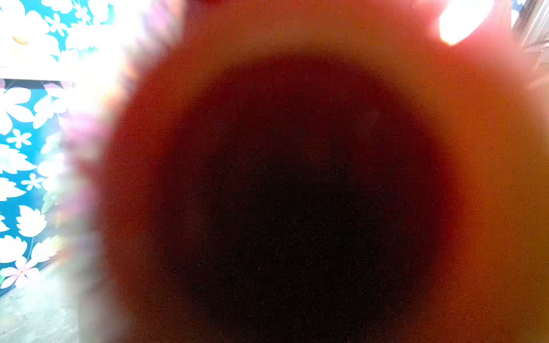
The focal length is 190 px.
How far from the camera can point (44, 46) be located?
391mm

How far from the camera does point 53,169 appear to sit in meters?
0.453

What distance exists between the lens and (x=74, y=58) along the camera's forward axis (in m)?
0.441

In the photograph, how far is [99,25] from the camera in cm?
47.4

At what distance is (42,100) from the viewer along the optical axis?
0.409 m

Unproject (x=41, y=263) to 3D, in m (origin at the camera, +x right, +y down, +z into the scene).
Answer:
(-0.533, 0.201, 0.454)

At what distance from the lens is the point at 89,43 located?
0.462 meters

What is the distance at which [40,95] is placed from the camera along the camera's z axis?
405 mm

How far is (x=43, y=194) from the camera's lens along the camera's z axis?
17.54 inches

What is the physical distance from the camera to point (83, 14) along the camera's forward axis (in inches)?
17.27
